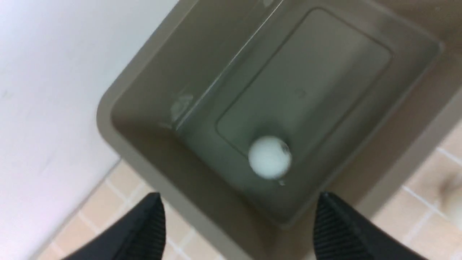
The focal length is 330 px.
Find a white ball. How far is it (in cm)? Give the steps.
Location: (270, 156)
Edge pixels: (248, 157), (291, 157)
Size in pixels = 291 − 248 = 43 px
Real size ≈ 4.1 cm
Distance from the camera = focal length × real size / size in pixels = 330 × 4.1 / 43 = 31.5 cm
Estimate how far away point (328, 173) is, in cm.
31.8
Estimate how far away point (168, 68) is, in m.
0.281
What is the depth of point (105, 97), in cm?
26.5
